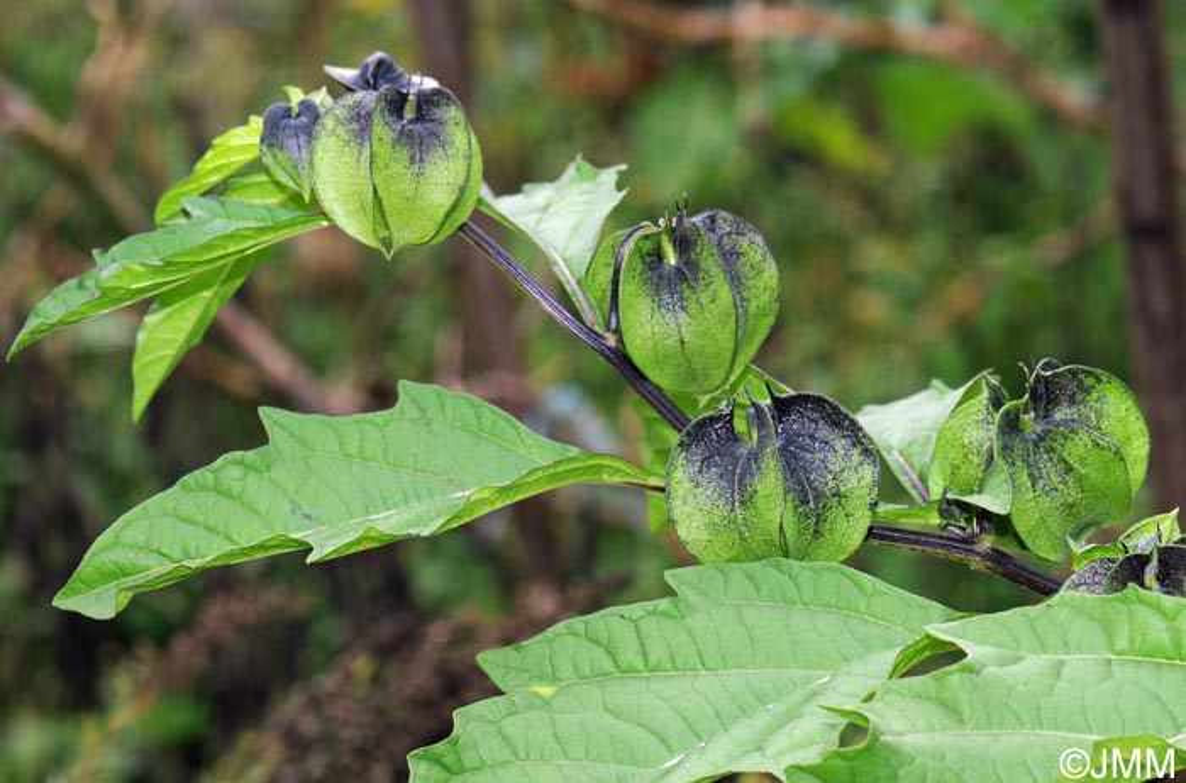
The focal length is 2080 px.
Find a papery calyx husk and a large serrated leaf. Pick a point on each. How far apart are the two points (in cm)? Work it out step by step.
Papery calyx husk: at (775, 482), depth: about 28.9 cm
Large serrated leaf: at (334, 494), depth: about 29.8 cm
Offset across the image: about 6.2 cm
Depth offset = 29.8 - 28.9 = 0.9 cm
Total distance = sqrt(offset across the image^2 + depth offset^2) = sqrt(6.2^2 + 0.9^2) = 6.3 cm
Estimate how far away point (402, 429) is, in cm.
30.6
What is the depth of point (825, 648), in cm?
28.3
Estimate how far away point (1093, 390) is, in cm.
30.2
